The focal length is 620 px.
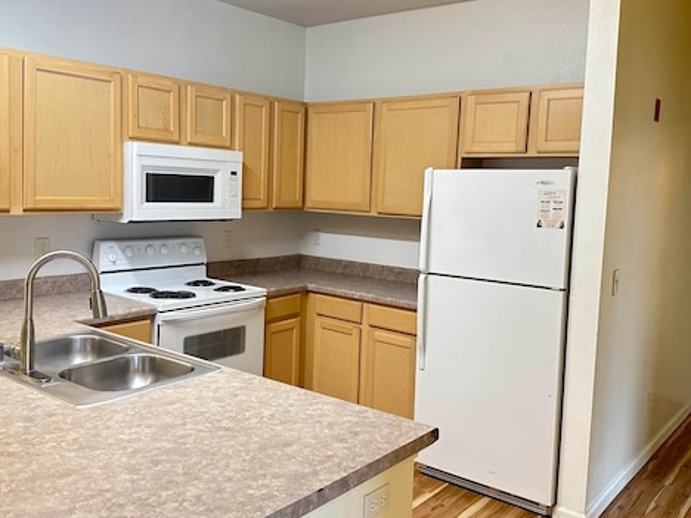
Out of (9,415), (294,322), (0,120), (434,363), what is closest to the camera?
(9,415)

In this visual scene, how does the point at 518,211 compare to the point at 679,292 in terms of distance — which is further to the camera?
the point at 679,292

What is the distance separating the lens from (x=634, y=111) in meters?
2.83

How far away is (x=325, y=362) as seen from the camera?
3847mm

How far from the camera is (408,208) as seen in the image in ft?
12.2

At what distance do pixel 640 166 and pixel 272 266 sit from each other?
2.45 meters

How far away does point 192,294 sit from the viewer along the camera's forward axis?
3320 mm

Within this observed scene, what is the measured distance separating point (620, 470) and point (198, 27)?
3.42 metres

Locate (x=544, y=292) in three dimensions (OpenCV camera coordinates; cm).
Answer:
(88, 15, 281)

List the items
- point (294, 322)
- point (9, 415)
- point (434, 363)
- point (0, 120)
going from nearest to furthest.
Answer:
1. point (9, 415)
2. point (0, 120)
3. point (434, 363)
4. point (294, 322)

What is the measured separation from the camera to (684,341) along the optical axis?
4.11 meters

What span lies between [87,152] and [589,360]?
2482mm

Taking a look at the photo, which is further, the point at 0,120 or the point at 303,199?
the point at 303,199

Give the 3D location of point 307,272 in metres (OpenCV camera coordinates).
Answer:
(-0.27, 0.09, 4.43)

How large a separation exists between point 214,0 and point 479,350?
2634 mm

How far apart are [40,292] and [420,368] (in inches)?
77.7

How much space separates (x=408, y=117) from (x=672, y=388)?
7.72 feet

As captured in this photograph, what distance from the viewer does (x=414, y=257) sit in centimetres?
406

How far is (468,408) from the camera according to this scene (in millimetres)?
3086

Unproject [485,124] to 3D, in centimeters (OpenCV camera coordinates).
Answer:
(75, -73, 338)

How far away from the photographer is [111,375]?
7.09 feet

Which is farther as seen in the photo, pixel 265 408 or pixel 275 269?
pixel 275 269

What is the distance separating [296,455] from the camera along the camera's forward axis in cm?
142
